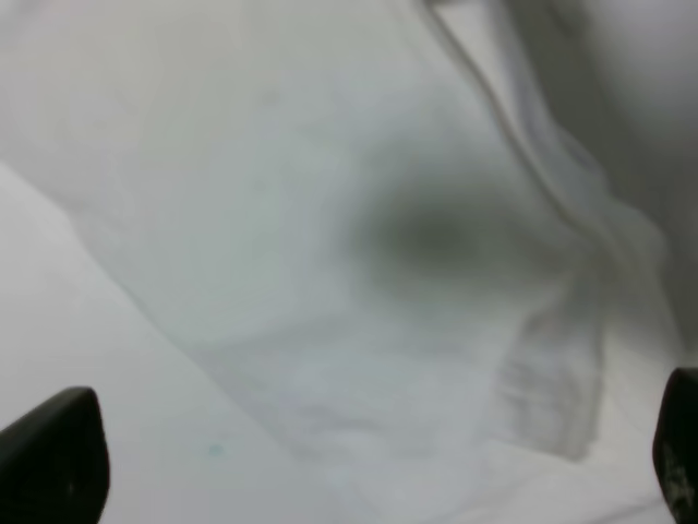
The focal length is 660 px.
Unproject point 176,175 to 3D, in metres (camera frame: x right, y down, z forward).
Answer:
(-0.075, -0.036, 0.291)

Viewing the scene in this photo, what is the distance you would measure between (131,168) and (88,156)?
18 millimetres

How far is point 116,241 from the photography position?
0.30 metres

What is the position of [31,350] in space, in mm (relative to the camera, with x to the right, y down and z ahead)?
(-146, 43, 307)

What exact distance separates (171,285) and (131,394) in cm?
5.7

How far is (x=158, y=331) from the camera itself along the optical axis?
0.31 m

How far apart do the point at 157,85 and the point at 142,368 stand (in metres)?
0.13

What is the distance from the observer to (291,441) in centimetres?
32.4

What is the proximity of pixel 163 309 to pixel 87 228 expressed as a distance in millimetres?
48

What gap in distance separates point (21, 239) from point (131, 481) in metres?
0.13

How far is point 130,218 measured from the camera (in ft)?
0.97

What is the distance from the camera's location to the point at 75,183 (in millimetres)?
291

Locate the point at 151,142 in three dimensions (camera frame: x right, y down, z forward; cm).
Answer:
(-8.5, -5.0, 28.8)

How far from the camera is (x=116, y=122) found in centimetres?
28.6

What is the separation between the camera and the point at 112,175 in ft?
0.95

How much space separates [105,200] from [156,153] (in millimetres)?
31

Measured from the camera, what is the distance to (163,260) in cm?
30.0

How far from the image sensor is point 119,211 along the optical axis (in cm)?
29.5
